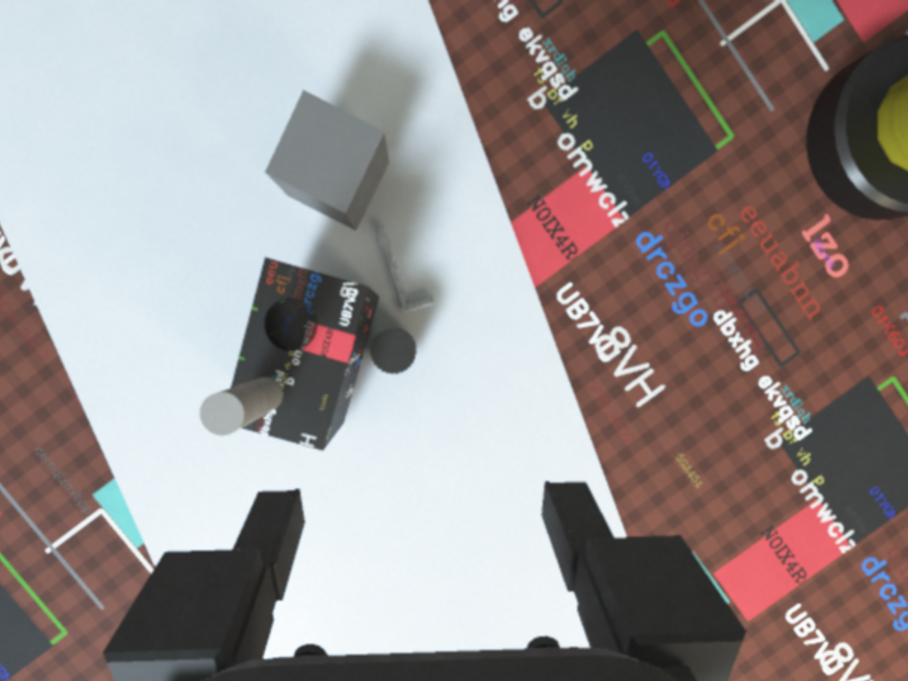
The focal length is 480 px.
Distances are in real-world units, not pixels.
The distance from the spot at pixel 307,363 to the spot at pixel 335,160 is 9.4 centimetres.
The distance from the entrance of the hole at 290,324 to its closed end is 0.9 centimetres.
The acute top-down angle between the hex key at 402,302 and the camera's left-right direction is 73 degrees.
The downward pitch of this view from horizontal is 85 degrees.
